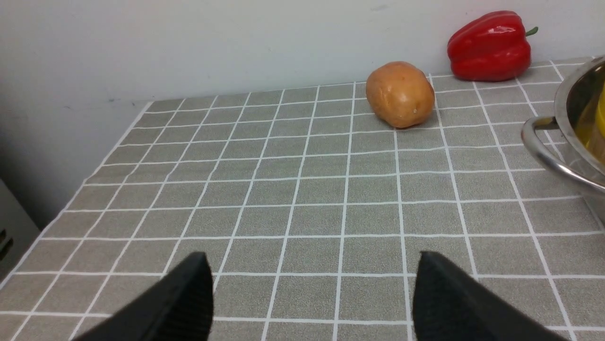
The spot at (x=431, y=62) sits 55 cm from the camera.
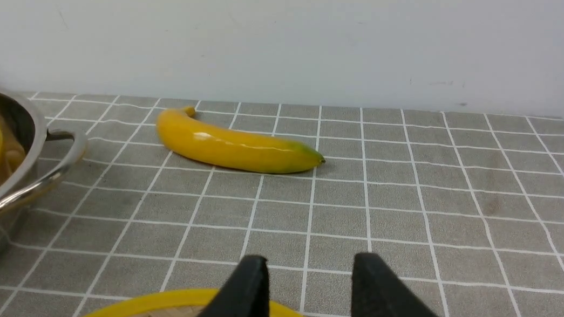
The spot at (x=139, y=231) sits 38 cm from the camera.
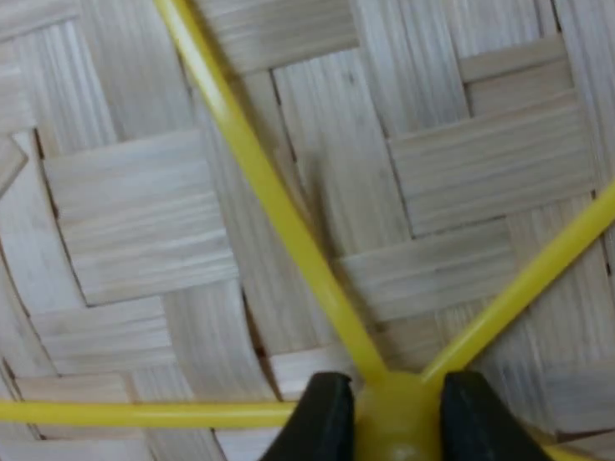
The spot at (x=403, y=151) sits 12 cm from the camera.
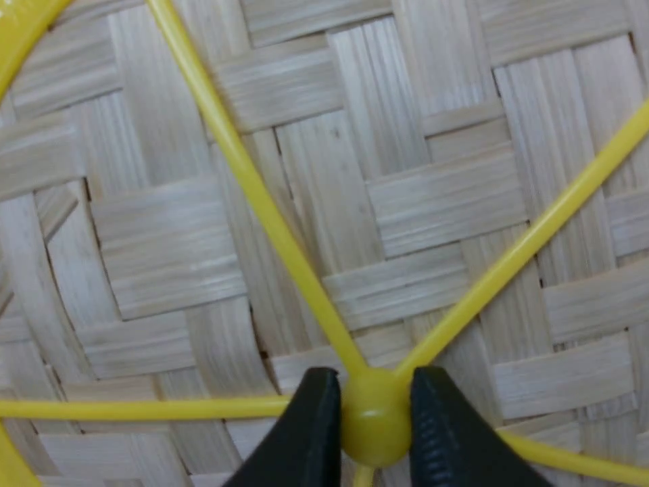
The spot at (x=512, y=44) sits 12 cm from the camera.
